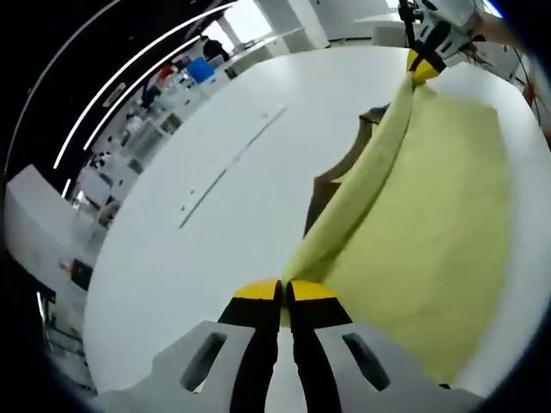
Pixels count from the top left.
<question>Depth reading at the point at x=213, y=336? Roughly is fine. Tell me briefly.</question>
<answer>Looks like 5cm.</answer>
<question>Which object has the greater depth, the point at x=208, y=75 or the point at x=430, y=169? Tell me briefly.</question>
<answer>The point at x=208, y=75, it's more distant.</answer>
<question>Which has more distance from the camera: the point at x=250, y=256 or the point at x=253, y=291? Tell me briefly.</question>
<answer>The point at x=250, y=256 lies farther out.</answer>
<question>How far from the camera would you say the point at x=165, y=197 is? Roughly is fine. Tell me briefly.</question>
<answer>The point at x=165, y=197 sits about 35cm away.</answer>
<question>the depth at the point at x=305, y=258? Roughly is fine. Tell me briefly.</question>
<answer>12cm.</answer>
